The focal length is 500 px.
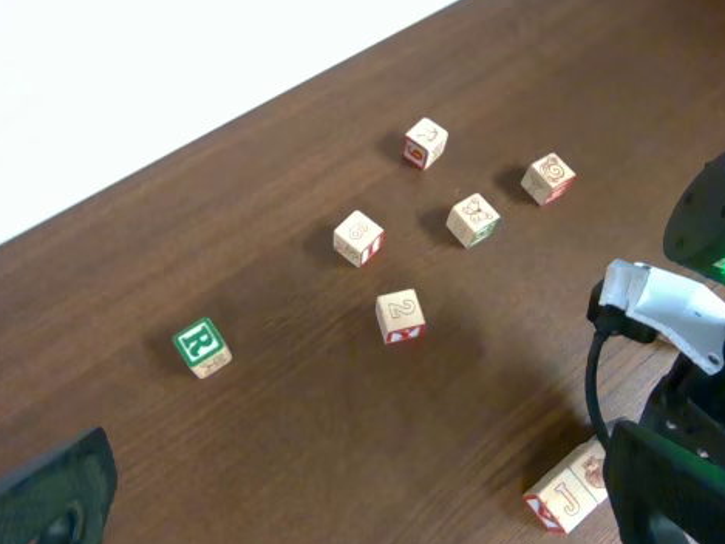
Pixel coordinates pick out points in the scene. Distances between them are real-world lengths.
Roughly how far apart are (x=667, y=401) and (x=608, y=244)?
0.214 meters

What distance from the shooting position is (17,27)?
12.82 inches

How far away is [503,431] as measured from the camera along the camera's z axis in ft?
1.247

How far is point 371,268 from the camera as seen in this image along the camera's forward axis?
0.440m

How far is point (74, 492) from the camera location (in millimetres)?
83

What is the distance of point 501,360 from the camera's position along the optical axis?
0.406 meters

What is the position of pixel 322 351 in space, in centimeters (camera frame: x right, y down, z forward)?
(-3.2, 6.4, 40.4)

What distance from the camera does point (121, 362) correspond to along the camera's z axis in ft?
1.292

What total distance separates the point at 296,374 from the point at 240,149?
0.769 ft

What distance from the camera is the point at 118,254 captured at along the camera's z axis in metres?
0.437

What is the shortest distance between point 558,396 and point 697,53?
18.56 inches

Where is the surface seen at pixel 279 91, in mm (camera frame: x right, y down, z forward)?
(-88, -189, 527)

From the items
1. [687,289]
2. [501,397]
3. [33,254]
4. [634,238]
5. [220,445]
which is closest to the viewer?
[687,289]

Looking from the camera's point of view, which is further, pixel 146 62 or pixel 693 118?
pixel 693 118

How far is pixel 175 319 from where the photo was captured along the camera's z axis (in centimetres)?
41.2

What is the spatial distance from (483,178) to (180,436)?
351 mm

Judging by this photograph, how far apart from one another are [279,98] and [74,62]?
0.670 ft

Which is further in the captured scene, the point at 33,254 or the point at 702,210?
the point at 33,254

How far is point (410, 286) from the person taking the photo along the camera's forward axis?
433 mm

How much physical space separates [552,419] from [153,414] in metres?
0.304

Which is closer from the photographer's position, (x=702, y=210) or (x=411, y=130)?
(x=702, y=210)

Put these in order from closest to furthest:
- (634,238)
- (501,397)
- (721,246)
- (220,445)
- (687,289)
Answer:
(721,246), (687,289), (220,445), (501,397), (634,238)

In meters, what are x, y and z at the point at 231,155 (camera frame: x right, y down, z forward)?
(-0.128, -0.114, 0.490)
